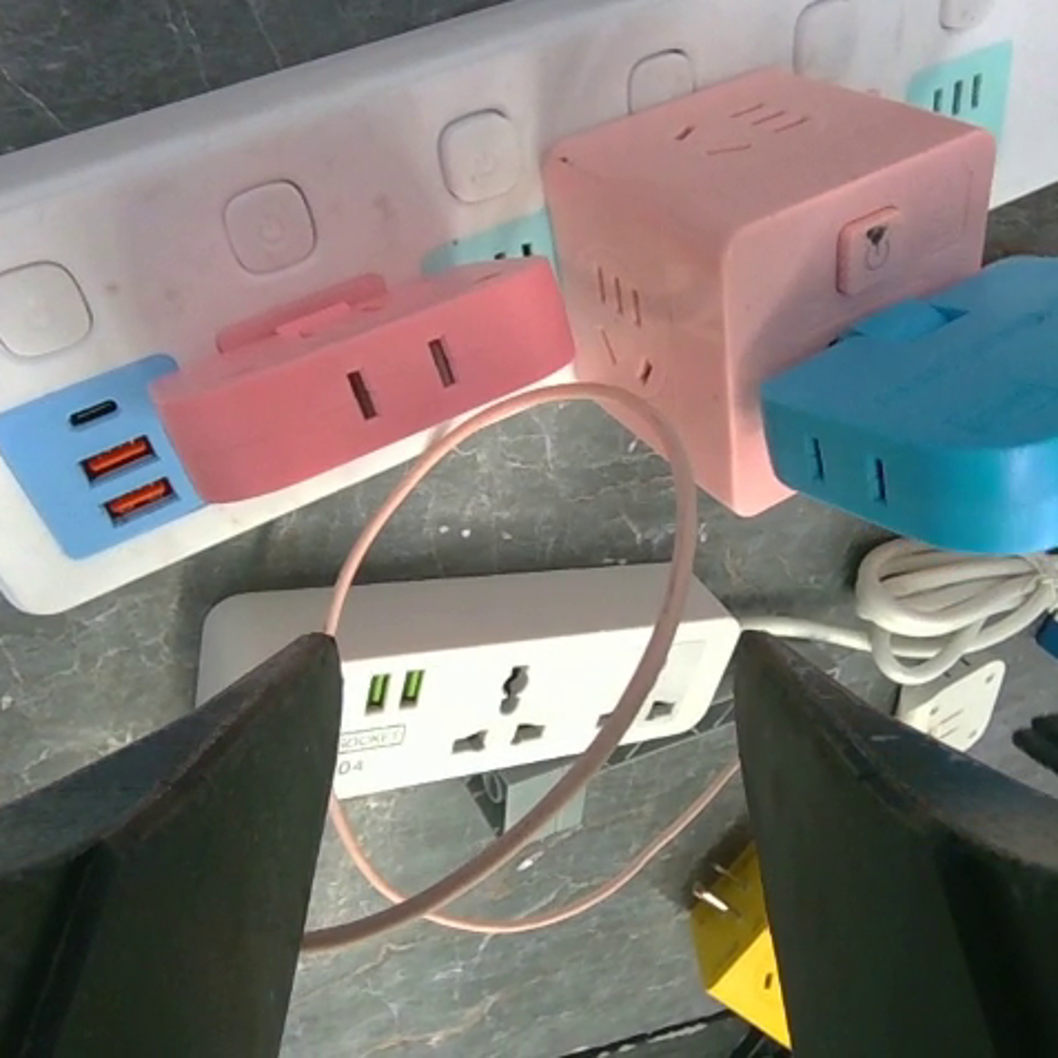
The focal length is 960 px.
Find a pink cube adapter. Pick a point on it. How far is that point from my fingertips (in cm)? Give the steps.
Where the fingertips would meet: at (532, 648), depth ≈ 14.9 cm
Pink cube adapter: at (755, 238), depth ≈ 14.9 cm
Ahead = object depth − fingertip depth = 14.9 − 14.9 = 0.0 cm
Right of the fingertips ≈ 3.5 cm
Down from the fingertips ≈ -6.4 cm
Straight-line distance = √(ahead² + right² + down²) = √(0.0² + 3.5² + (-6.4)²) = 7.3 cm
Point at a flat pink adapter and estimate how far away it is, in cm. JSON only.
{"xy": [355, 382], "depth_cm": 13.5}
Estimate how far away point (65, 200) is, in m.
0.154
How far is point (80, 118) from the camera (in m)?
0.174
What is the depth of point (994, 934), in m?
0.063
